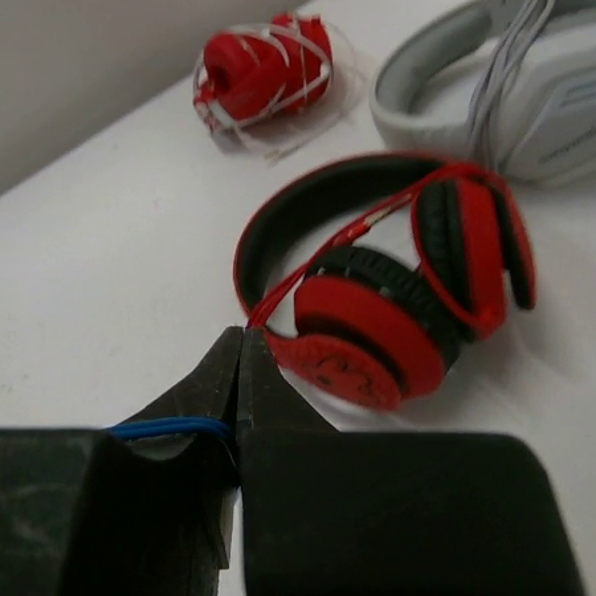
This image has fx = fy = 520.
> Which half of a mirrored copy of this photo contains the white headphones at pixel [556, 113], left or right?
Left
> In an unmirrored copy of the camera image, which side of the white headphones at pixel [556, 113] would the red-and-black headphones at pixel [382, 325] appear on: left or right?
Left
